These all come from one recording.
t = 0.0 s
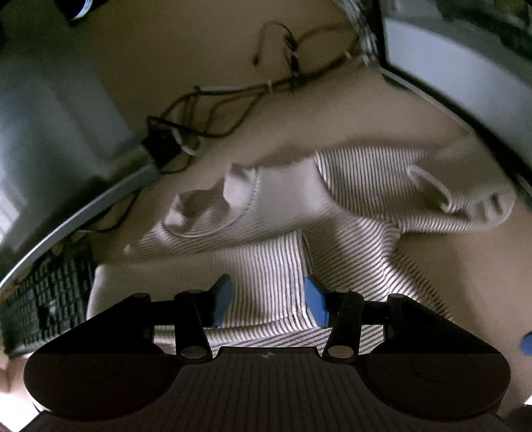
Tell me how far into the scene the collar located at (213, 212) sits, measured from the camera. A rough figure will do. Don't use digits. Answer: Twenty-seven centimetres.
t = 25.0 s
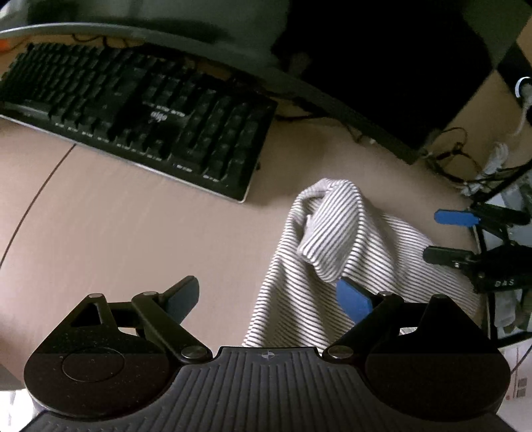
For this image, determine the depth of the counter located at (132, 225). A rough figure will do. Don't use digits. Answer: Twenty centimetres.
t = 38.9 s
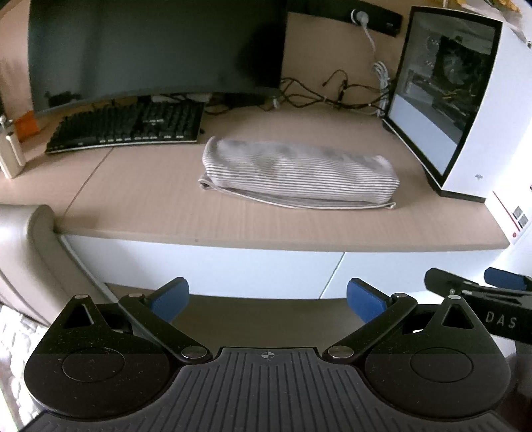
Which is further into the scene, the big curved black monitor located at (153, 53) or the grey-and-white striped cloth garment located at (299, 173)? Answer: The big curved black monitor.
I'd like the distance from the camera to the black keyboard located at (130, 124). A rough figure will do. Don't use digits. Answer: Forty-seven centimetres.
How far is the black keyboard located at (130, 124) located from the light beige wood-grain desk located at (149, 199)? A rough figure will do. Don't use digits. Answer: Twenty-four centimetres.
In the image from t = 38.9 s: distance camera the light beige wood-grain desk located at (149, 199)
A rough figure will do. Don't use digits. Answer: Thirty-seven centimetres.
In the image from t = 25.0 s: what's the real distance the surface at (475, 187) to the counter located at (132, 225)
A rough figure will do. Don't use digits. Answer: Seventy centimetres.
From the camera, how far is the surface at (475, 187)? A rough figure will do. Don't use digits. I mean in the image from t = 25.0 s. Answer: Forty-six centimetres.
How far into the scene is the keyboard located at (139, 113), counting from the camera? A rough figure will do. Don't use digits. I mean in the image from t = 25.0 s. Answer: Twenty-two centimetres.
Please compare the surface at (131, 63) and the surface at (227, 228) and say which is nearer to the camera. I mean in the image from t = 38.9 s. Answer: The surface at (227, 228).
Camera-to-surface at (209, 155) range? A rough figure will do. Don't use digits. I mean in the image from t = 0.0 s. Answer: Thirty-five centimetres.
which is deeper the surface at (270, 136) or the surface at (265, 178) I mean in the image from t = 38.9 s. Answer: The surface at (270, 136).
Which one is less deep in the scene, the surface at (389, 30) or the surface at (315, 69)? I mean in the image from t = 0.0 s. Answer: The surface at (389, 30).
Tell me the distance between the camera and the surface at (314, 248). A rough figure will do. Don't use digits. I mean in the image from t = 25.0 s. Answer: Twenty centimetres.
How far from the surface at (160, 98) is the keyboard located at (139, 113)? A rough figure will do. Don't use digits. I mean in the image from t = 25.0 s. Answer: Three centimetres.
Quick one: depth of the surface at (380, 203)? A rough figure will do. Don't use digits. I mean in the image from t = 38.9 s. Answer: Thirty-nine centimetres.
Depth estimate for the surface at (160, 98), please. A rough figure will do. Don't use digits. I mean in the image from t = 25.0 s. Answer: Twenty-two centimetres.
